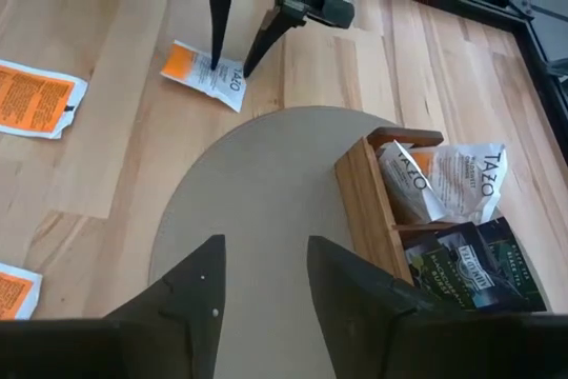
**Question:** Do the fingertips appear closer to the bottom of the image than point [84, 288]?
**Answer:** No.

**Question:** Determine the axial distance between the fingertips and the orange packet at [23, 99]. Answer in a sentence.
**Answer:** The forward distance from the fingertips along the approach axis to the orange packet at [23, 99] is 18.8 cm.

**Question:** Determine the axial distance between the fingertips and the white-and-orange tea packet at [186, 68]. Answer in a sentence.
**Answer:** The forward distance from the fingertips along the approach axis to the white-and-orange tea packet at [186, 68] is 25.6 cm.

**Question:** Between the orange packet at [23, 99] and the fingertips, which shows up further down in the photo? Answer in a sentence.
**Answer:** In the photo, the fingertips appear further down.

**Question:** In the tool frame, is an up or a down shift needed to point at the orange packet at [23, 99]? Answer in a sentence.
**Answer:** In the gripper frame, pointing straight at the orange packet at [23, 99] requires the gripper to move up.

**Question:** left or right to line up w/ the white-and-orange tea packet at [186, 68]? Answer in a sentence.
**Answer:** To center on the white-and-orange tea packet at [186, 68], the arm must translate left.

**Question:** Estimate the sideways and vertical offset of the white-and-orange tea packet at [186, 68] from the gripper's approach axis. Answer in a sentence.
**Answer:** To center the white-and-orange tea packet at [186, 68] on the tool axis, the gripper moves 6.3 cm to the left and 5.0 cm up.

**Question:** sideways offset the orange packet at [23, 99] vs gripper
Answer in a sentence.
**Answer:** Relative to the jaws, the side-to-side position of the orange packet at [23, 99] is 18.7 cm to the left.

